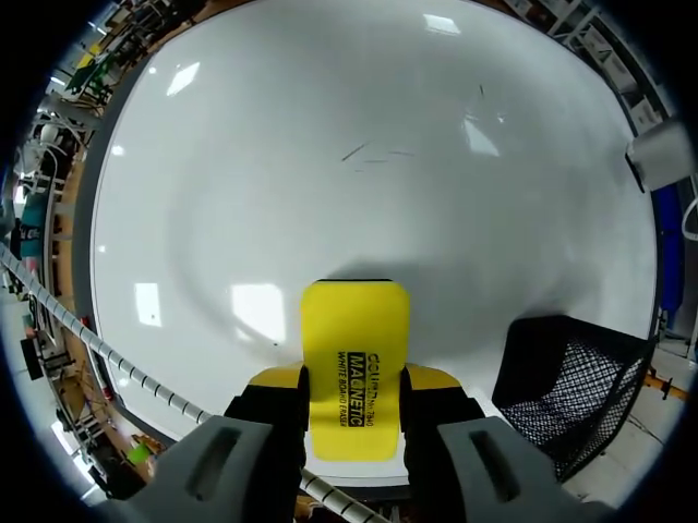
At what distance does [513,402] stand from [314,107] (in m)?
0.26

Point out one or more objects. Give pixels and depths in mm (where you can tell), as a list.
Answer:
- eraser (354, 365): 96 mm
- holder (573, 376)

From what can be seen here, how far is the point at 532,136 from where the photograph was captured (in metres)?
0.13

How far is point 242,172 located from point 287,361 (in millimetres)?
130

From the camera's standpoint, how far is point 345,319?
9.7 centimetres

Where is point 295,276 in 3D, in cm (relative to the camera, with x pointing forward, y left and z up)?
(13.5, 3.6, -0.6)

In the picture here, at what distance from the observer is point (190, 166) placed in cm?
13.6

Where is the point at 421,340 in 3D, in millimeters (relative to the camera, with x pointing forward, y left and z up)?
(134, -42, -46)

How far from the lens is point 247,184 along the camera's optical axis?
0.14 meters

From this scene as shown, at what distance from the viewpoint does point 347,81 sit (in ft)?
0.43

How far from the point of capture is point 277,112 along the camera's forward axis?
13.3 centimetres

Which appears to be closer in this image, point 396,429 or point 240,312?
point 396,429

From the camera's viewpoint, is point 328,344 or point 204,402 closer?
point 328,344

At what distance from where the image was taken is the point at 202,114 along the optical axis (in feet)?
0.44

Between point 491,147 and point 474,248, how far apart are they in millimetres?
78

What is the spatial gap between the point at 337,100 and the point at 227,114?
0.296 ft

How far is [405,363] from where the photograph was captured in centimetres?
9.7
